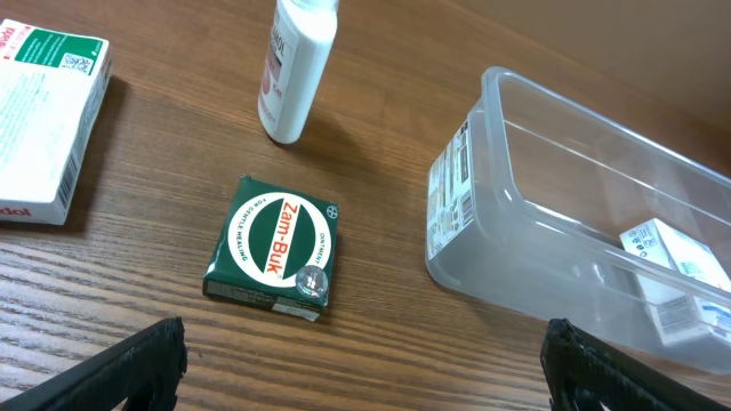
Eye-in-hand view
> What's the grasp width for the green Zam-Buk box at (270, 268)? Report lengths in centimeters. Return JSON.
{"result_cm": 6.0}
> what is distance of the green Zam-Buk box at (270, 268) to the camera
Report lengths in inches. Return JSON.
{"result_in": 7.4}
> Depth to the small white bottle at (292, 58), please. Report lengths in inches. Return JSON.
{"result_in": 8.3}
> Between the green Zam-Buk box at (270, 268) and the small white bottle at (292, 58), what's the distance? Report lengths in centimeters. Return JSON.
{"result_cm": 11.8}
